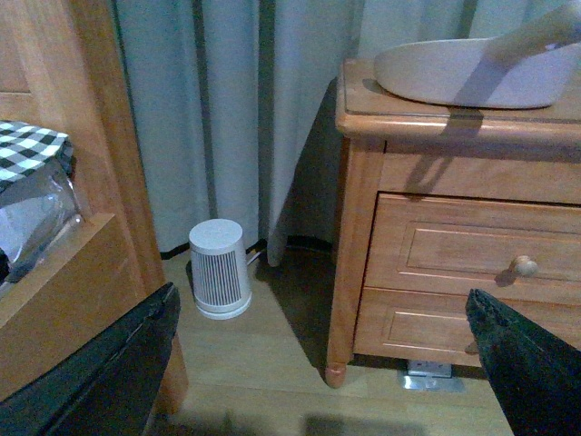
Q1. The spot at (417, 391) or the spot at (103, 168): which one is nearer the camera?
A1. Weighing the spot at (417, 391) against the spot at (103, 168) for camera distance, the nearer is the spot at (103, 168).

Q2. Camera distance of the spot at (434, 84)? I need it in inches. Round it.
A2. From the lens, the spot at (434, 84) is about 16 inches away.

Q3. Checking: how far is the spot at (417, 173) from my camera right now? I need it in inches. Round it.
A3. The range from the camera to the spot at (417, 173) is 16 inches.

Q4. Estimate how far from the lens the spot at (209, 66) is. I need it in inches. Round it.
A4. The spot at (209, 66) appears at a camera distance of 28 inches.

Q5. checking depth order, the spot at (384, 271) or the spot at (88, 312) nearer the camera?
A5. Between the spot at (384, 271) and the spot at (88, 312), the one closer to the camera is the spot at (88, 312).

